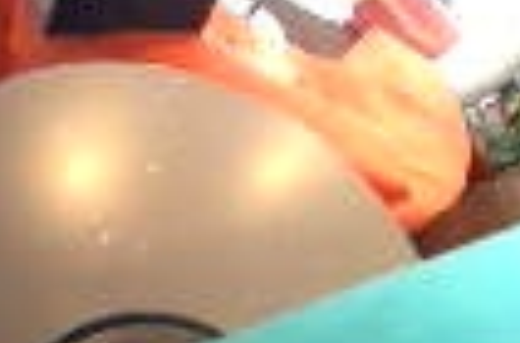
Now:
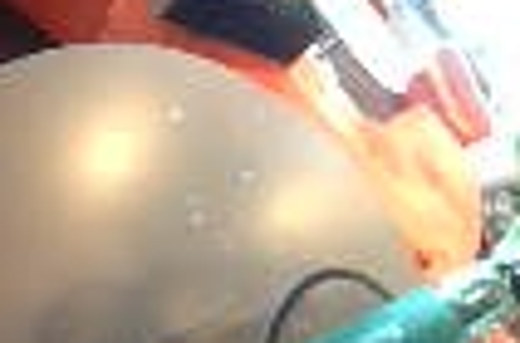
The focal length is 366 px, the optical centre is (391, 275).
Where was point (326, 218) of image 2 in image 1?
[257, 184]
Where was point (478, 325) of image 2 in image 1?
moved
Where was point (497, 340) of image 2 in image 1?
hidden
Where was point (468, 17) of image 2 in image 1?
out of view
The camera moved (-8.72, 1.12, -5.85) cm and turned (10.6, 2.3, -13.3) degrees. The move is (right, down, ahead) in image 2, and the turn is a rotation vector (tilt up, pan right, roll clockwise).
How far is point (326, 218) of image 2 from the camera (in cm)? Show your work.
In image 1: (257, 184)
Lens distortion: too large to triangulate
Depth ~ 58.4 cm
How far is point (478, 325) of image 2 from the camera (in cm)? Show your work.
In image 1: it moved, so can't triangulate
Depth ~ 16.1 cm
